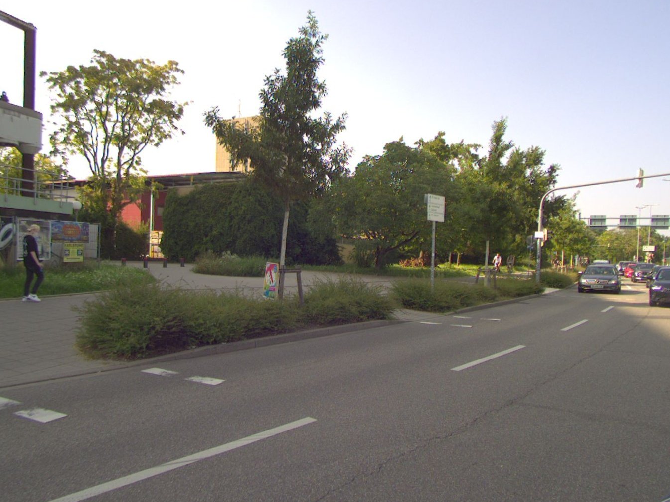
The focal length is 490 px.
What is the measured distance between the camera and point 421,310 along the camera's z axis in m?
14.4

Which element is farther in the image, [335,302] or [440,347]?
[335,302]

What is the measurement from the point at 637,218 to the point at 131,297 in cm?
7366

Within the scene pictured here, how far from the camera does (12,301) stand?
34.3 ft

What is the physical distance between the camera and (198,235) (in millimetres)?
35394

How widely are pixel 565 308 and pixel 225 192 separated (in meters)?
24.4

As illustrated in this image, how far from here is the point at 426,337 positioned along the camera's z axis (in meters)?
9.60

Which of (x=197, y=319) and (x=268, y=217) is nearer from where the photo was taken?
(x=197, y=319)

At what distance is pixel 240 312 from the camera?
8.28 metres

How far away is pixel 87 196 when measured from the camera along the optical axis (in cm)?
3796

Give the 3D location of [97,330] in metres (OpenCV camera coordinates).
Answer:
(-3.53, 1.14, 6.95)

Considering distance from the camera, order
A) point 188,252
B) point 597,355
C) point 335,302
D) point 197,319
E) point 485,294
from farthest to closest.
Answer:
point 188,252 > point 485,294 > point 335,302 > point 597,355 > point 197,319

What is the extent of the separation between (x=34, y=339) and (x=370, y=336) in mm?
5817

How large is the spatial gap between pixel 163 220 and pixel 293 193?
2883 cm

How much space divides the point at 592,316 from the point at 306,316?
873 centimetres

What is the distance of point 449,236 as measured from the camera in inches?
1104

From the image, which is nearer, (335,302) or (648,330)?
(335,302)

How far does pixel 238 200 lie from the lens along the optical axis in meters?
34.4

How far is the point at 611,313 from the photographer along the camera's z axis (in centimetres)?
1552

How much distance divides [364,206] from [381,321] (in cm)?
1735

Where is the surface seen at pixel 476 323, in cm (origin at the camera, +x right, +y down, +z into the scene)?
(330, 165, 1213)

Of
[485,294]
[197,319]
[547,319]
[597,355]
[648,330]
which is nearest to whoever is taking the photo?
[197,319]

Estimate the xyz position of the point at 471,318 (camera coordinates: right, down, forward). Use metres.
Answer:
(3.47, 1.68, 13.29)
